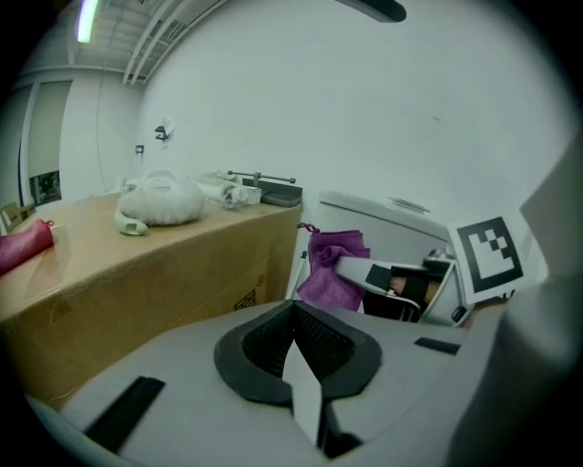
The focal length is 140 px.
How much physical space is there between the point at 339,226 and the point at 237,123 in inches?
26.23

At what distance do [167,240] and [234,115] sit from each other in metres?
0.71

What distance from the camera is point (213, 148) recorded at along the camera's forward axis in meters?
0.62

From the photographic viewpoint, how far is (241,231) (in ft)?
0.76

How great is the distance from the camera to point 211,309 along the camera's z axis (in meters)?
0.21

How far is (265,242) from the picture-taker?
32.1cm

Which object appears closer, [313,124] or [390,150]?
[390,150]

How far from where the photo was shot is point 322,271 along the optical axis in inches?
6.95

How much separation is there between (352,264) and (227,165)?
0.70 meters

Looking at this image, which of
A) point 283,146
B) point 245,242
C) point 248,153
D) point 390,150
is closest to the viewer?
point 245,242

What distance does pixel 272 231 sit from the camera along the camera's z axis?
0.34m

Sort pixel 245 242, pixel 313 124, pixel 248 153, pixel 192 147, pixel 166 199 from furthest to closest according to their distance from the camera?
pixel 192 147 > pixel 248 153 > pixel 313 124 > pixel 245 242 > pixel 166 199

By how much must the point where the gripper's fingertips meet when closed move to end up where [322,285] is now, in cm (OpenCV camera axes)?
(3.2, 1.5, 6.0)

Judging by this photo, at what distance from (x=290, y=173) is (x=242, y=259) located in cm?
37.0

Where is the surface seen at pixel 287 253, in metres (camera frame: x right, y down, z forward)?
(-0.014, 0.073, 0.482)

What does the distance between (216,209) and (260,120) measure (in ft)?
1.50

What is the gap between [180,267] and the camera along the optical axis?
137 millimetres

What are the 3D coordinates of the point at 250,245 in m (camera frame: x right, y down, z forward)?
(-0.082, 0.026, 0.267)

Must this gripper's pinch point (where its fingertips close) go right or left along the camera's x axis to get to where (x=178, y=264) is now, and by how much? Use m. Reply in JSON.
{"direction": "left", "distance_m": 0.140}

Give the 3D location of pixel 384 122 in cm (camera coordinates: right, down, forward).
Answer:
(29.4, -34.6, 31.4)

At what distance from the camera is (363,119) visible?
339 mm

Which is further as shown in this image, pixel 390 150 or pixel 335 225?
pixel 390 150

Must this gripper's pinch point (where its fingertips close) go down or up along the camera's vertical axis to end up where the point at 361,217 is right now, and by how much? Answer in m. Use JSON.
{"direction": "up", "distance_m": 0.081}

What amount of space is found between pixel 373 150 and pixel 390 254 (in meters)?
0.34

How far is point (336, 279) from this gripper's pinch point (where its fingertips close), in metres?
0.08

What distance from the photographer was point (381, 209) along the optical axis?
213 millimetres

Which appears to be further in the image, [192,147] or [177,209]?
[192,147]
